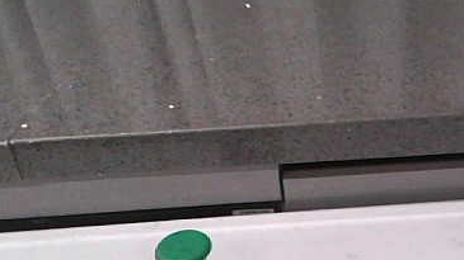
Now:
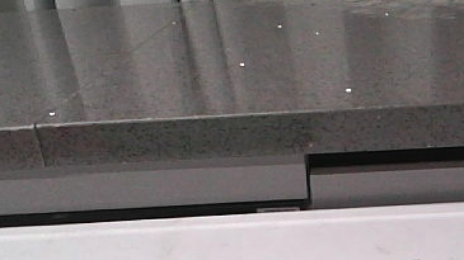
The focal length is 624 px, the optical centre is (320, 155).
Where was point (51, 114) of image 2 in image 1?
[23, 126]
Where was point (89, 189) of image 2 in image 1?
[66, 197]
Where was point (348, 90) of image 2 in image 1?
[319, 98]
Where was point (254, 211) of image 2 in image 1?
[230, 213]
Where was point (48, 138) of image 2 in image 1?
[23, 153]
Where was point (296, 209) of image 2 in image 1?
[271, 211]
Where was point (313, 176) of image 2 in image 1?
[286, 180]
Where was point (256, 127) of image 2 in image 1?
[230, 140]
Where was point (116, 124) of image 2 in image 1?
[91, 139]
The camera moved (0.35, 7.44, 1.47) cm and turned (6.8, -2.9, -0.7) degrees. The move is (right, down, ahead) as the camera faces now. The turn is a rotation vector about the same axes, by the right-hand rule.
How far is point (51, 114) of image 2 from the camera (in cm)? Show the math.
In image 1: (23, 126)
Lens distortion: small
With the camera's turn undone = (23, 126) rotated by (-6.8, 2.9, 0.7) degrees = (60, 197)
Parallax in y = 197 - 114 = 83 px
Pixels from centre = 197 - 155 = 42 px
Depth = (focal length × move down - pixels from centre × move ahead) / parallax = (624 × 7.44 - 42 × 1.47) / 83 = (4642.56 - 61.74) / 83 = 4580.82 / 83 = 55.2 cm
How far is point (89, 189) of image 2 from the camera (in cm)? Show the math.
In image 1: (66, 197)
Lens distortion: small
With the camera's turn undone = (66, 197) rotated by (-6.8, 2.9, 0.7) degrees = (98, 268)
Parallax in y = 268 - 189 = 79 px
Pixels from centre = 268 - 155 = 113 px
Depth = (focal length × move down - pixels from centre × move ahead) / parallax = (624 × 7.44 - 113 × 1.47) / 79 = (4642.56 - 166.11) / 79 = 4476.45 / 79 = 56.7 cm
